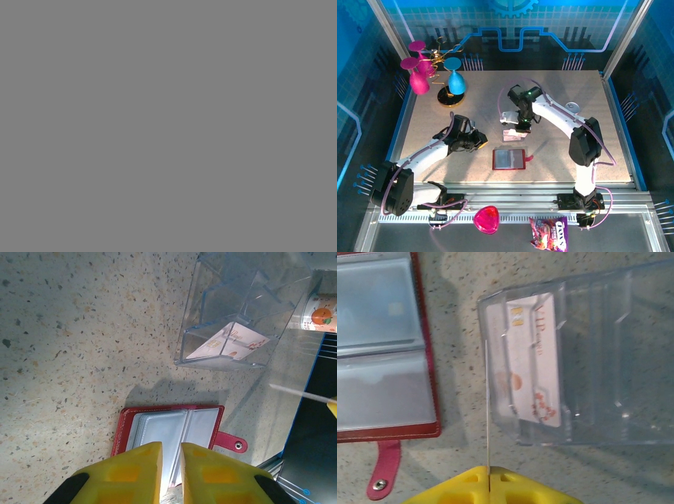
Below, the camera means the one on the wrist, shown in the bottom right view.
how far sideways is the pale pinkish-white card at pixel (534, 357) from the tool tip
(in cm)
Answer: right by 3.0 centimetres
How far is the pale pinkish-white card at pixel (534, 357) from the tool's pointing line, up or down, in the wrist camera image? (in cm)
Answer: up by 2.2 centimetres
